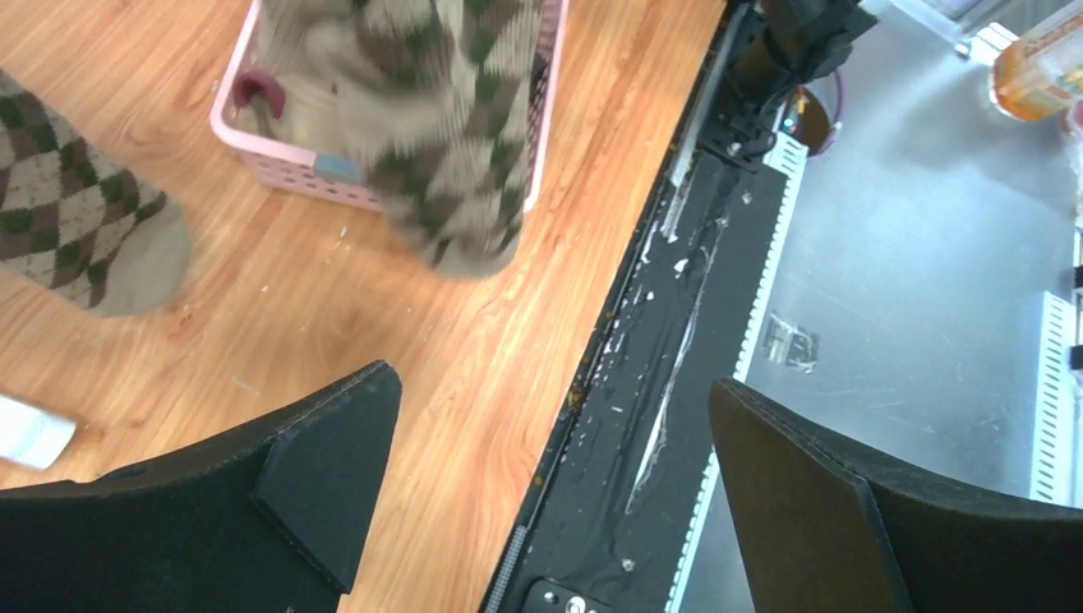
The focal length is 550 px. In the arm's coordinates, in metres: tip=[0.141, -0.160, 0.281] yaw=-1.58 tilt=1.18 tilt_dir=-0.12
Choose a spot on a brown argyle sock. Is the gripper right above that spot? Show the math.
Brown argyle sock: pixel (96, 242)
Where the gripper would land: (455, 439)
Gap right in the picture ≈ -0.204 m
Gap up in the picture ≈ 0.087 m
Picture right, in the arm's axes = (cos(yaw), sin(yaw)) = (cos(-1.58), sin(-1.58)) = (-0.009, -1.000)
Picture up, in the arm's axes = (-sin(yaw), cos(yaw)) = (1.000, -0.009)
Move = gap right × picture right + gap up × picture up = -0.204 × (-0.009, -1.000) + 0.087 × (1.000, -0.009) = (0.089, 0.203) m
Target = tip + move = (0.141, -0.160) + (0.089, 0.203) = (0.230, 0.043) m
Length of the move = √(0.089² + 0.203²) = 0.222 m
Lined up (within 0.02 m)? 0.222 ≥ 0.02, so no
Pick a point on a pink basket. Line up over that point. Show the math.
Pink basket: pixel (295, 169)
Where the gripper would land: (455, 439)
Gap right in the picture ≈ -0.125 m
Gap up in the picture ≈ 0.168 m
Picture right, in the arm's axes = (cos(yaw), sin(yaw)) = (cos(-1.58), sin(-1.58)) = (-0.009, -1.000)
Picture up, in the arm's axes = (-sin(yaw), cos(yaw)) = (1.000, -0.009)
Move = gap right × picture right + gap up × picture up = -0.125 × (-0.009, -1.000) + 0.168 × (1.000, -0.009) = (0.169, 0.123) m
Target = tip + move = (0.141, -0.160) + (0.169, 0.123) = (0.310, -0.037) m
Length of the move = √(0.169² + 0.123²) = 0.209 m
Lined up already (within 0.02 m)? 0.209 ≥ 0.02, so no
